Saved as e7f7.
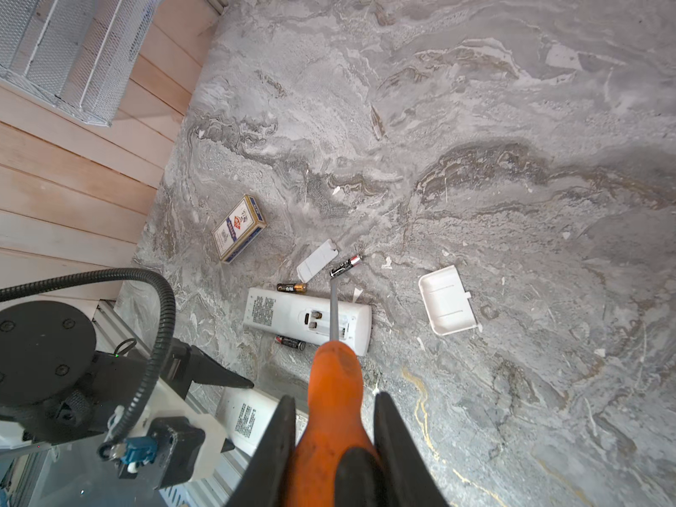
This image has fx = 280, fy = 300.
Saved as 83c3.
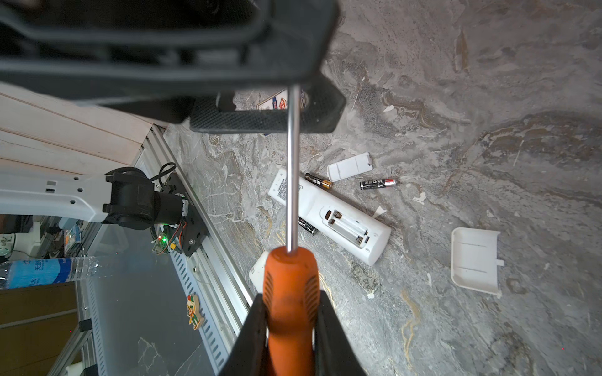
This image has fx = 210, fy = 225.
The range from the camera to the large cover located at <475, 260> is 209 millimetres.
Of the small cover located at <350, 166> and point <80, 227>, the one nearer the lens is the small cover located at <350, 166>.
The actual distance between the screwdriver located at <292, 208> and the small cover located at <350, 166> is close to 229 millimetres.
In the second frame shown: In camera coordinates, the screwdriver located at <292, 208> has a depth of 85 millimetres.
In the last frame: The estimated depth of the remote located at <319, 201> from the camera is 289 millimetres.
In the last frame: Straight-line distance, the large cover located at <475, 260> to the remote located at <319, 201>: 172 millimetres.
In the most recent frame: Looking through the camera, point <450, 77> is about 253 millimetres away.
